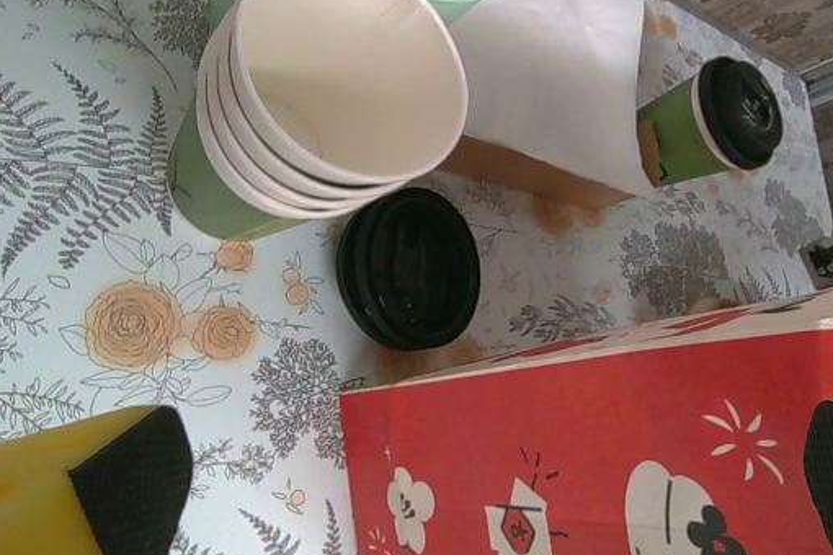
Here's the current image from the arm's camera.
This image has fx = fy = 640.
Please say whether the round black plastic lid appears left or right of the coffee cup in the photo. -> Left
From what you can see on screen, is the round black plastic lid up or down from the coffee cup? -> Down
